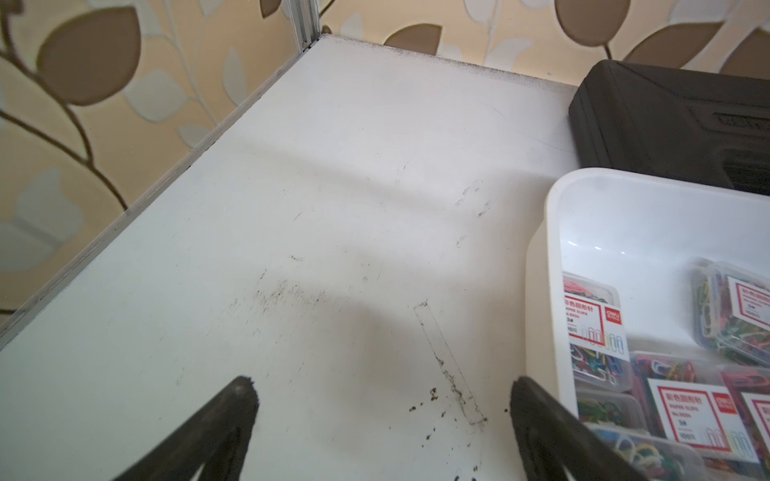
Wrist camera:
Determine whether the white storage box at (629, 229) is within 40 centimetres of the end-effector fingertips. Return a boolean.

True

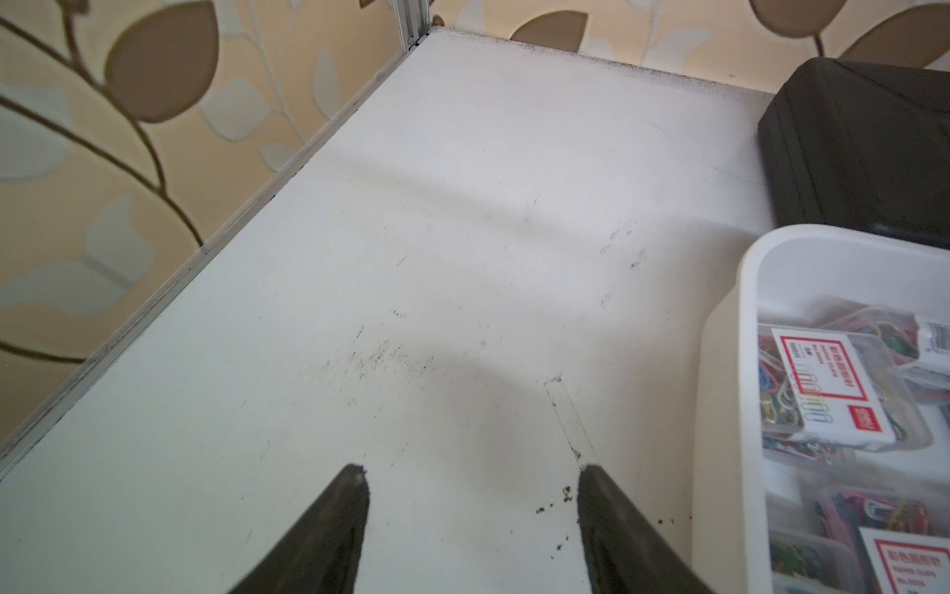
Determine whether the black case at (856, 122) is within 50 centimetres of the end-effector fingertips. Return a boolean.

True

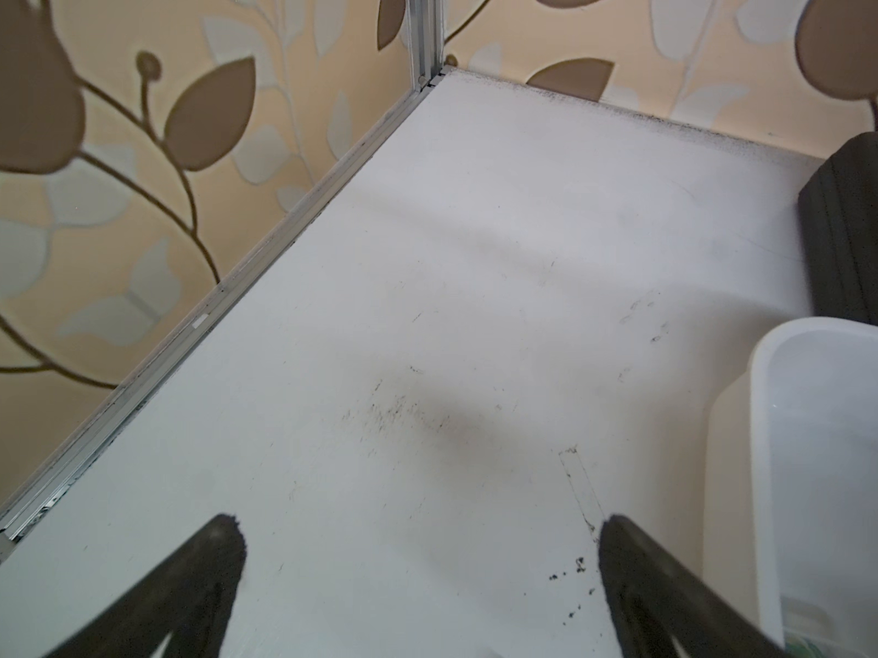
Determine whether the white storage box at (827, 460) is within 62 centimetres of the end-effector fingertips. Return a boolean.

True

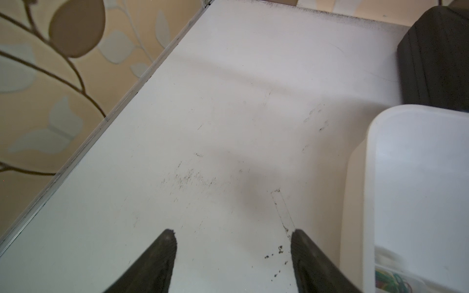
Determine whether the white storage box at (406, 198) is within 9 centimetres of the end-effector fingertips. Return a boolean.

False

